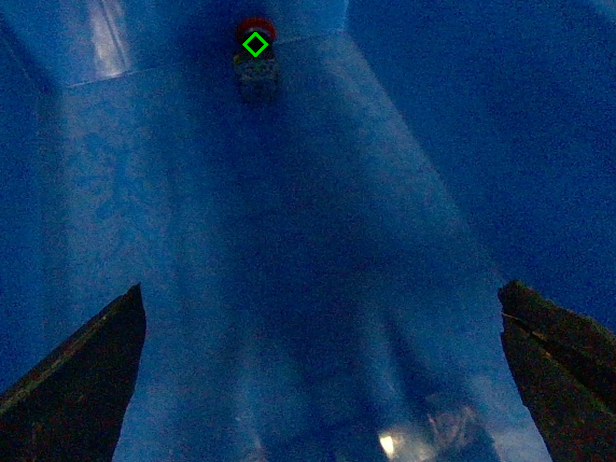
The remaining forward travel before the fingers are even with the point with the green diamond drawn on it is 36 centimetres.
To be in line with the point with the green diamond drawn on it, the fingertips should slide 3 centimetres left.
